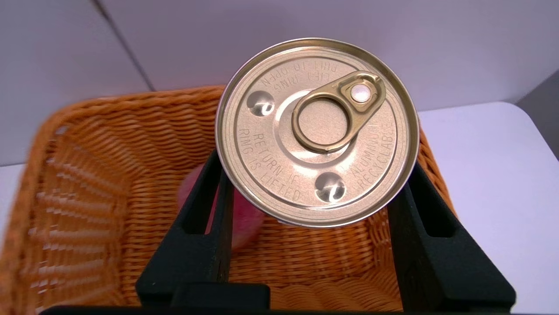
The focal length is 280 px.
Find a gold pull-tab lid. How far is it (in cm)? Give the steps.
Position in the image: (356, 91)
Edge pixels: (320, 87), (358, 132)
Span in pixels = sqrt((358 - 320)^2 + (132 - 87)^2) = 59 px
Real span ≈ 1.9 cm
Depth = focal length * real span / span in pixels = 280 * 1.9 / 59 = 9.0 cm
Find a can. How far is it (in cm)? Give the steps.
Position in the image: (317, 123)
Edge pixels: (215, 132), (419, 132)
Span in pixels = 419 - 215 = 204 px
Real span ≈ 7.0 cm
Depth = focal length * real span / span in pixels = 280 * 7.0 / 204 = 9.6 cm
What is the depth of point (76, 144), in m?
0.230
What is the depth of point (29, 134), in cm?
26.1
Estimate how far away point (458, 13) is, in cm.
20.8
